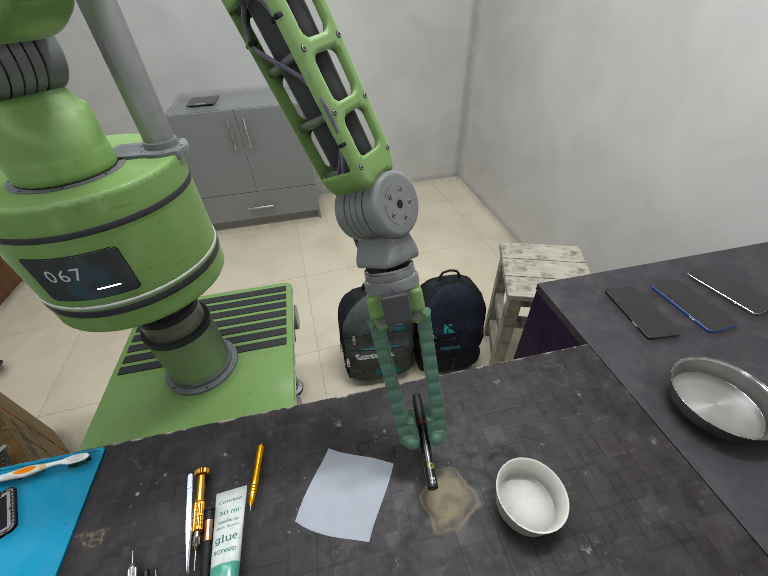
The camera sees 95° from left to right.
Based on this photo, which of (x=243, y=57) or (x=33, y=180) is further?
(x=243, y=57)

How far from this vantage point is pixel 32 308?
2.009 meters

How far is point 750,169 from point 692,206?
189mm

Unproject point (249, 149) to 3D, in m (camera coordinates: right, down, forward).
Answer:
(-0.856, -0.882, 2.225)

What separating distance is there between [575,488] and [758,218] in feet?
3.544

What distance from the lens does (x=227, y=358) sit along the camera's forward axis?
1002 millimetres

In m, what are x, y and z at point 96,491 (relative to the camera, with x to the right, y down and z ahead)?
(-0.433, 0.307, 0.526)

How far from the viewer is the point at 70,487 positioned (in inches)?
20.82

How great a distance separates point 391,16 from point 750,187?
2194mm

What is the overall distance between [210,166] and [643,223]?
236.5 cm

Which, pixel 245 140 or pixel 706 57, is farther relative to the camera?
pixel 245 140

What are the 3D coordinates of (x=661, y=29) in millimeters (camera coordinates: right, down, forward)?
(949, -884, 1195)

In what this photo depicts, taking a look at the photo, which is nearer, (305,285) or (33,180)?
(33,180)

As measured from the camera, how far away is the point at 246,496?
51.4cm

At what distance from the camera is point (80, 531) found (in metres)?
0.488

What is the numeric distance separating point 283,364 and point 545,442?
0.715 m

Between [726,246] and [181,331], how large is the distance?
1619 millimetres

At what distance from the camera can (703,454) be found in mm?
534

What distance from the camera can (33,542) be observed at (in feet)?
1.566

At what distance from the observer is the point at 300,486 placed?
52.1 centimetres

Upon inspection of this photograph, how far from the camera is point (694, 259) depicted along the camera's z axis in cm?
88.8

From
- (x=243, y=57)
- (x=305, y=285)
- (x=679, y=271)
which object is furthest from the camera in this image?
(x=243, y=57)

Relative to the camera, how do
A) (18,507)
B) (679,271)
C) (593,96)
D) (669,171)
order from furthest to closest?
(593,96)
(669,171)
(679,271)
(18,507)
